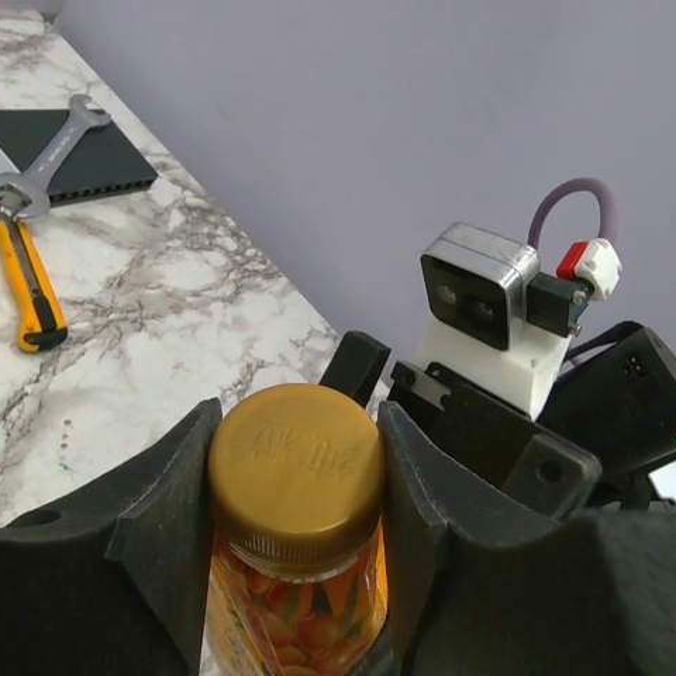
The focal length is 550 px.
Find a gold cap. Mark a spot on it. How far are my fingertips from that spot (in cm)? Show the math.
Where the fingertips would meet: at (300, 415), depth ≈ 14.9 cm
Gold cap: at (297, 449), depth ≈ 12.0 cm
Forward = object depth - fingertip depth = 12.0 - 14.9 = -2.9 cm
Right of the fingertips ≈ 0.1 cm
Down from the fingertips ≈ 0.4 cm
Straight-line distance = √(forward² + right² + down²) = √((-2.9)² + 0.1² + 0.4²) = 2.9 cm
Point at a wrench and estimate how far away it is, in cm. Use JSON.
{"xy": [28, 186], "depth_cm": 47.1}
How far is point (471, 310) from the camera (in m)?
0.222
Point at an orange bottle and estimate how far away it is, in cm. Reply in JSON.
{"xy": [297, 585], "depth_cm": 12.0}
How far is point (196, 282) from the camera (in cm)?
59.8
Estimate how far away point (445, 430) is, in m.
0.227
